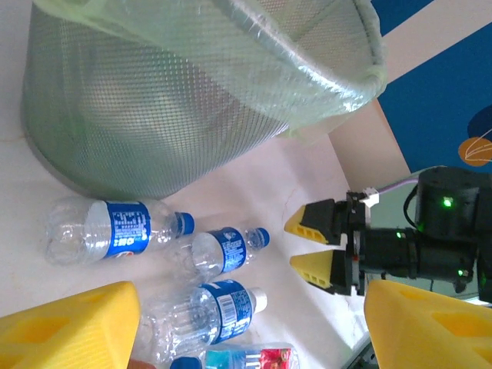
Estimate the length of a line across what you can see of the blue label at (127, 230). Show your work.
Actual size: about 5.1 cm
Edge pixels: (127, 202), (127, 254)
Apparent size = 254 - 202 = 52 px
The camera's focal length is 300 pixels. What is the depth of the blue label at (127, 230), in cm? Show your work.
Depth = focal length * actual size / apparent size = 300 * 5.1 / 52 = 29.4 cm
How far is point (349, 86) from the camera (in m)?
0.173
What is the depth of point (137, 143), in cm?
23.2
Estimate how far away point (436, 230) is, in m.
0.310
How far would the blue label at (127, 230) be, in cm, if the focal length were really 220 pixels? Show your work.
Depth = focal length * actual size / apparent size = 220 * 5.1 / 52 = 21.6 cm
